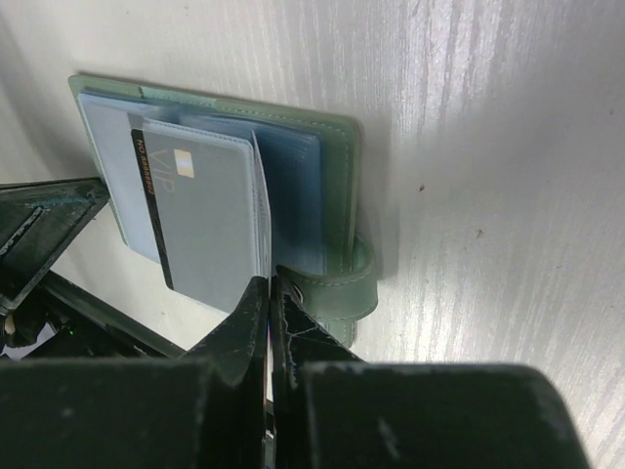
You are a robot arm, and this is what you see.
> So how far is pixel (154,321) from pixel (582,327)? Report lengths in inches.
10.9
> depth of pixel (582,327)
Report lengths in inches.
4.9
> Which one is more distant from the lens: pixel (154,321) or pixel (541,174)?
pixel (154,321)
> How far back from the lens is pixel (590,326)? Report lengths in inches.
4.9
